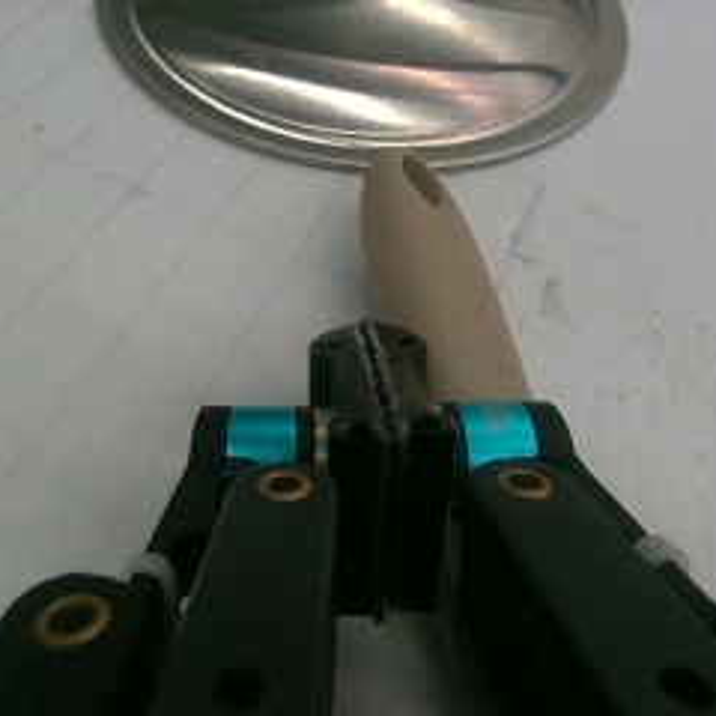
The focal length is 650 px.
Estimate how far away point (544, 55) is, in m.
0.162
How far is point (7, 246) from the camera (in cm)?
12.9
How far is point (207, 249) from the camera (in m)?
0.132
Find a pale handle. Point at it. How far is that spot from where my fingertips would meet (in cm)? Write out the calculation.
Where the fingertips would meet: at (346, 394), depth ≈ 11.2 cm
Pale handle: at (434, 296), depth ≈ 9.6 cm
Ahead = object depth - fingertip depth = 9.6 - 11.2 = -1.6 cm
Right of the fingertips ≈ 1.2 cm
Down from the fingertips ≈ -1.5 cm
Distance = √(ahead² + right² + down²) = √((-1.6)² + 1.2² + (-1.5)²) = 2.5 cm
